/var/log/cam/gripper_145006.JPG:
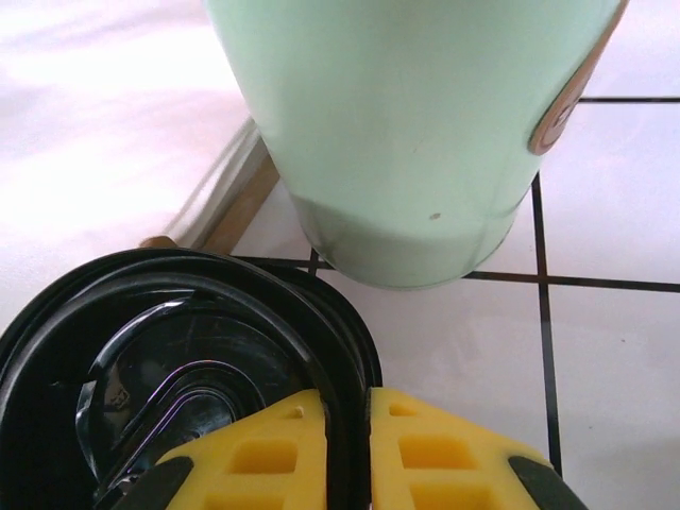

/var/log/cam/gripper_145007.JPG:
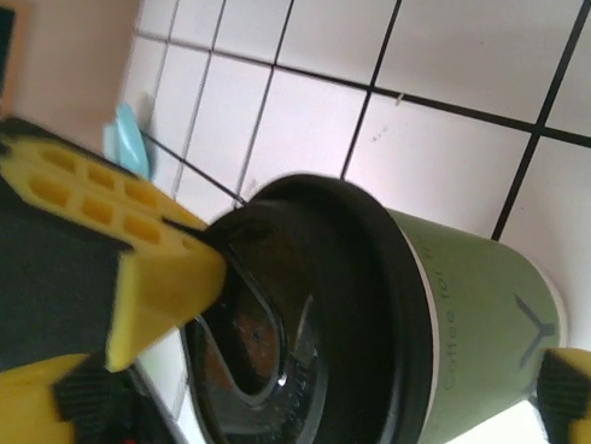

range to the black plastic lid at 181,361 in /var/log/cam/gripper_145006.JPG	11 cm
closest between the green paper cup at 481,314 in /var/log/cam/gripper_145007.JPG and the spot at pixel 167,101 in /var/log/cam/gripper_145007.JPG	the green paper cup at 481,314 in /var/log/cam/gripper_145007.JPG
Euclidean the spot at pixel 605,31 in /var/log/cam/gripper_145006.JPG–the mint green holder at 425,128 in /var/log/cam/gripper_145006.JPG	4 cm
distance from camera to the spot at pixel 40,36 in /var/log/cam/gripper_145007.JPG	57 cm
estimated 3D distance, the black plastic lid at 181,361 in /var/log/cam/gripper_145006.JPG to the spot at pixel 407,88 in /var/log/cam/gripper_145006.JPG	8 cm
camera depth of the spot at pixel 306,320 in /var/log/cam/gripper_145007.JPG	11 cm
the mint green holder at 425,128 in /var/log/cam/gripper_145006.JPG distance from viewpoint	10 cm
